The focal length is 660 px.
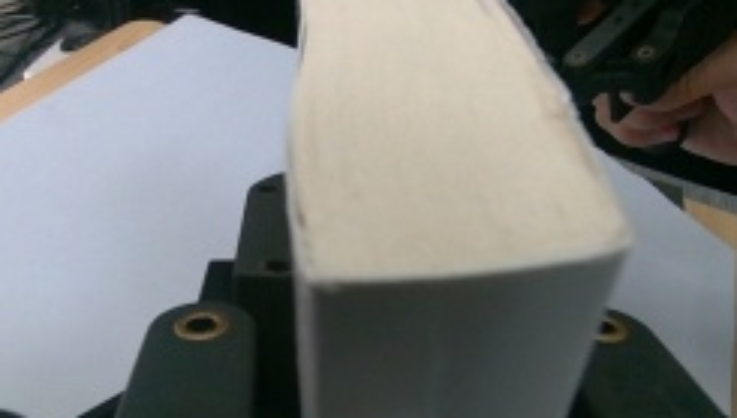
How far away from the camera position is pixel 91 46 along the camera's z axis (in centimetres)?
59.7

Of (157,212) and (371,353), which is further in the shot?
(157,212)

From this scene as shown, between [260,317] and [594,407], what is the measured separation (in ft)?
0.13

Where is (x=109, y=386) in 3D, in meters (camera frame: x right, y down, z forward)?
(-0.128, 0.087, 0.309)

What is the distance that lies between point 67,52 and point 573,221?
6.535 ft

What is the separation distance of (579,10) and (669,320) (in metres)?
0.21

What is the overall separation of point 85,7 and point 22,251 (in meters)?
1.74

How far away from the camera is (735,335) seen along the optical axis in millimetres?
421

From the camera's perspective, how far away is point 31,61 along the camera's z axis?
1.75 m

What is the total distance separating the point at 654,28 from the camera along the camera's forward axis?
242mm

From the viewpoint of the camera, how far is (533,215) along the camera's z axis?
1.89 inches

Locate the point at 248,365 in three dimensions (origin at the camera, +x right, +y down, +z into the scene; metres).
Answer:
(-0.013, 0.017, 0.069)

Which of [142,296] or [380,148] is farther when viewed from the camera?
[142,296]

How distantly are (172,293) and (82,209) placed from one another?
0.10 metres

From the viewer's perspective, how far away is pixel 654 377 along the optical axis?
0.07m

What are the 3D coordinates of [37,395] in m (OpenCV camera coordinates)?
(-0.160, 0.090, 0.299)

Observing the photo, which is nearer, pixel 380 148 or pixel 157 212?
pixel 380 148

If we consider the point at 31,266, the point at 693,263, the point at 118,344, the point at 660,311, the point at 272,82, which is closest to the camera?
the point at 118,344

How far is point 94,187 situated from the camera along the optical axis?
0.42 m

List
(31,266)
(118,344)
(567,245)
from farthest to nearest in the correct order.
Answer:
(31,266) > (118,344) > (567,245)

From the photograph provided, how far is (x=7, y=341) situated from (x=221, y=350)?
1.006ft

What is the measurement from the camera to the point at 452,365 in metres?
0.05

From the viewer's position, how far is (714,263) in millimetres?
450
